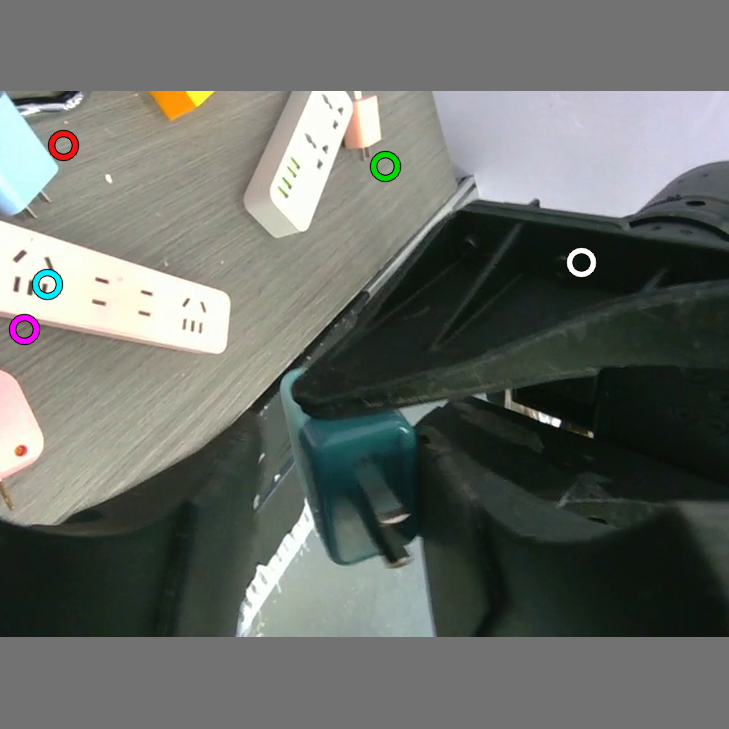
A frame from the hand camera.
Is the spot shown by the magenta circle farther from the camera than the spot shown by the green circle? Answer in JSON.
{"estimate": false}
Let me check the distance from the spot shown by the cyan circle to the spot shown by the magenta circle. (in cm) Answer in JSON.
{"estimate_cm": 3.4}
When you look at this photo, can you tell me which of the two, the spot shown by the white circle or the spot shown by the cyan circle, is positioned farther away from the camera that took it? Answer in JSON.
{"estimate": "spot shown by the cyan circle"}
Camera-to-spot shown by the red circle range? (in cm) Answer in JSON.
{"estimate_cm": 27.9}
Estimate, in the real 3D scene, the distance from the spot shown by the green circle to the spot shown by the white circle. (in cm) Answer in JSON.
{"estimate_cm": 48.5}
